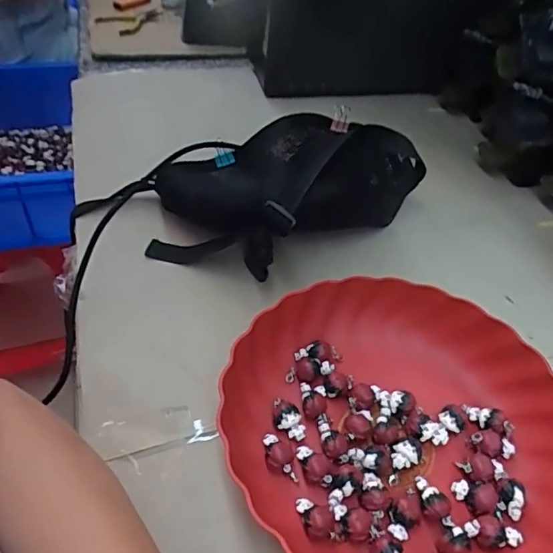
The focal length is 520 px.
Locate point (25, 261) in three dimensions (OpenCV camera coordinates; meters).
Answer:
(-0.658, -0.039, 1.373)

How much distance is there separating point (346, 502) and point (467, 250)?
12.22 inches

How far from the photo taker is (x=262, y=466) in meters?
0.369

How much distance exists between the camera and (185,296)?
517mm

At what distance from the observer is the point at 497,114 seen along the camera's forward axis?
686 millimetres

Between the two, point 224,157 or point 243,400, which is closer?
point 243,400

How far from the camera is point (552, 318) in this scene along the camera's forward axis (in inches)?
19.83

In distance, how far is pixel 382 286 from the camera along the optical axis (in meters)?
0.444

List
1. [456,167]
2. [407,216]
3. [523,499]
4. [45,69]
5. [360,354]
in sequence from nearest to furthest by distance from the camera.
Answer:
[523,499] < [360,354] < [407,216] < [456,167] < [45,69]

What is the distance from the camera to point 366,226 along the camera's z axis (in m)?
0.570

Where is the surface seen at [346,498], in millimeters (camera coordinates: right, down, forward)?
(47, 149, 352)

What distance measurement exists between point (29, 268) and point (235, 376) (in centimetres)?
120.5

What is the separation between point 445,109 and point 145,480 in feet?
2.252

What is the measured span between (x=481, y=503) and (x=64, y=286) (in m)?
0.408

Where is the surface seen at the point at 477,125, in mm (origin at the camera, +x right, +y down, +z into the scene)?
(297, -222, 771)

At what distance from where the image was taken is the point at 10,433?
281 millimetres

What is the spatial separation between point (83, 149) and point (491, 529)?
3.067 ft

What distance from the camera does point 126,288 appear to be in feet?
1.667

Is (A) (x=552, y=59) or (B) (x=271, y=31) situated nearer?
(A) (x=552, y=59)

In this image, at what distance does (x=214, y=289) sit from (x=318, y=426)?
0.189 meters

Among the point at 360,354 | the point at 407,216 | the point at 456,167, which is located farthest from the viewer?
the point at 456,167

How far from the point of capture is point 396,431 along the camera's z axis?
0.380m

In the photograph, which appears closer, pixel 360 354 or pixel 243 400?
pixel 243 400
